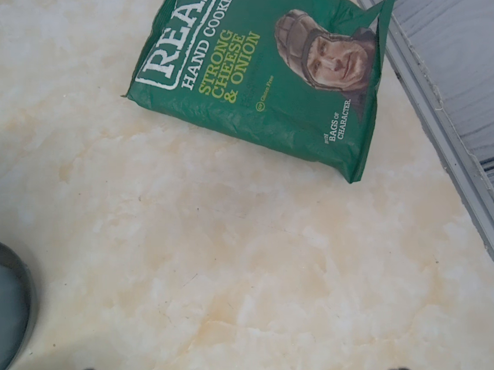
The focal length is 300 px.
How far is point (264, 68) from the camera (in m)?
0.290
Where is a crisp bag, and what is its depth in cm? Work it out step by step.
Location: (259, 61)
Opposite edges: (158, 11), (376, 89)
Size in pixels = sqrt((376 - 158)**2 + (89 - 11)**2) = 232 px
Real size ~ 24.3 cm
Depth = focal length * real size / size in pixels = 300 * 24.3 / 232 = 31.4 cm
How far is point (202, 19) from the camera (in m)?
0.307
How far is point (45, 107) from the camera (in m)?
0.317
